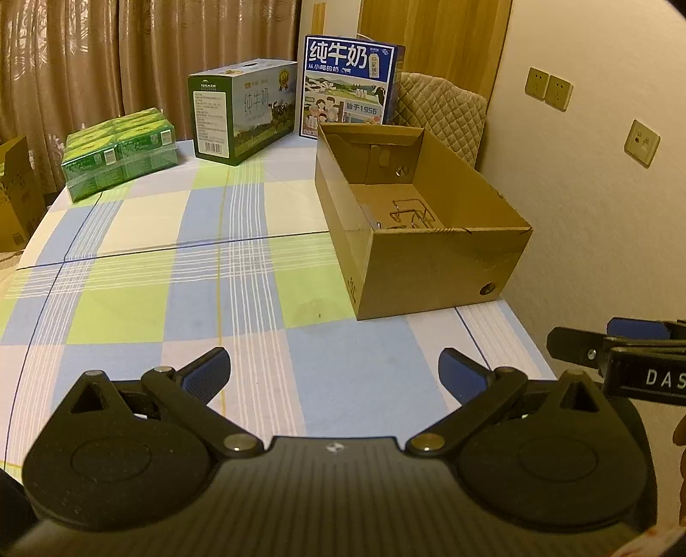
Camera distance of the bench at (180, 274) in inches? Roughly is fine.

16 inches

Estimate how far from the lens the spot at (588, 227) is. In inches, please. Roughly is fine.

25 inches

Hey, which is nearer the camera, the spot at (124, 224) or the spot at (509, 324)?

the spot at (509, 324)

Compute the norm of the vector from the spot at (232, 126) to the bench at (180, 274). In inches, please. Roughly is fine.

14 inches

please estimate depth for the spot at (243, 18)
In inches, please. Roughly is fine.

42 inches

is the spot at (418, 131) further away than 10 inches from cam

yes

